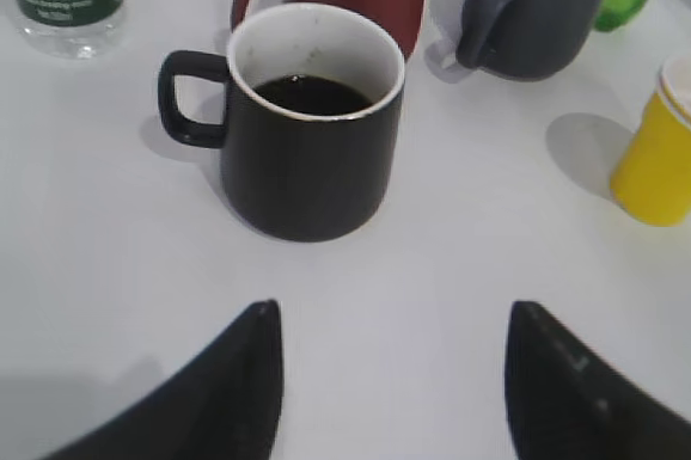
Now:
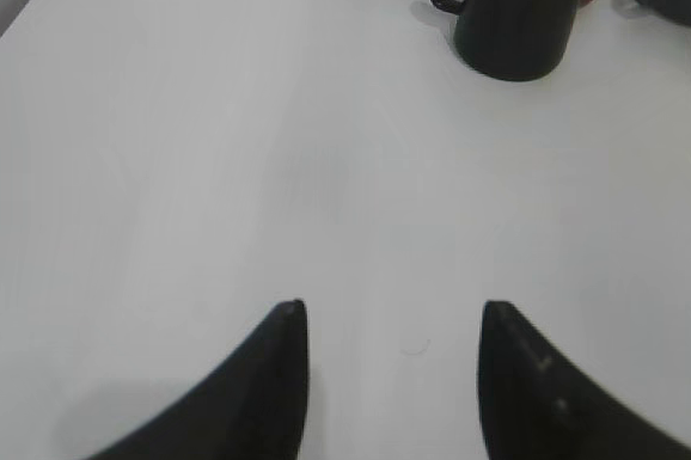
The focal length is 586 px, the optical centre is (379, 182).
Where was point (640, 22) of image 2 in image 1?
[465, 83]
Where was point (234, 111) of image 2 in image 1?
out of view
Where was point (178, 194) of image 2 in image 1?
out of view
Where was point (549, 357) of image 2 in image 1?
on the gripper
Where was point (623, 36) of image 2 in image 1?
[453, 113]
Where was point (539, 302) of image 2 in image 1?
out of view
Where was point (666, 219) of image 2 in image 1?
hidden
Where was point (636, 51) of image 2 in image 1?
[475, 135]
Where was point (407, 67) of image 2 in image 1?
[151, 258]
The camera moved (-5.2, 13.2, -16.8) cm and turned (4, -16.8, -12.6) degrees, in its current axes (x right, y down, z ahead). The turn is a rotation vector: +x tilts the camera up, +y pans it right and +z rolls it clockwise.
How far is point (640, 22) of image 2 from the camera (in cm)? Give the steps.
In image 1: (465, 83)
Lens distortion: small
Corrected for the turn = (465, 83) rotated by (-4, 16.8, 12.6) degrees = (669, 160)
Parallax in y = 160 − 22 = 138 px
Pixels from centre = 160 − 182 = -22 px
Depth = (focal length × move down − pixels from centre × move ahead) ÷ parallax = (586 × 13.2 − (-22) × (-16.8)) ÷ 138 = (7735.2 − 369.6) ÷ 138 = 7365.6 ÷ 138 = 53.4 cm
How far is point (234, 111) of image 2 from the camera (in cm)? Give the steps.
In image 1: out of view, so can't triangulate
Estimated depth ≈ 41.5 cm
